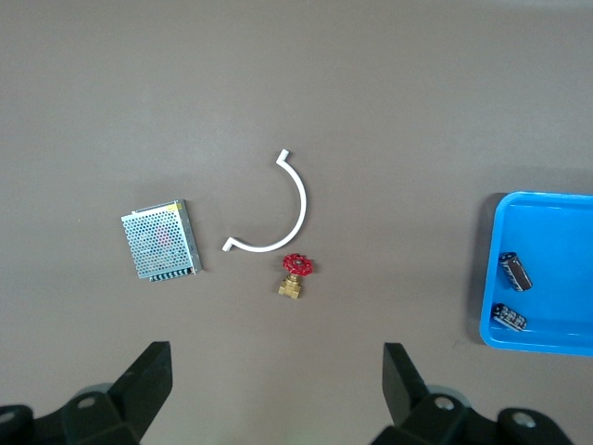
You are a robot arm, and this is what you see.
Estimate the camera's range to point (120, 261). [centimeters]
64.9 centimeters
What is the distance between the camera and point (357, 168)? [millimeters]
601 millimeters
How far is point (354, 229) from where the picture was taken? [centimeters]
61.5 centimeters
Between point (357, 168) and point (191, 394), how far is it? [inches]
20.4 inches
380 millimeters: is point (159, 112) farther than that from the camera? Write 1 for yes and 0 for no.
1
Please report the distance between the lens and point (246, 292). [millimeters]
642 millimeters
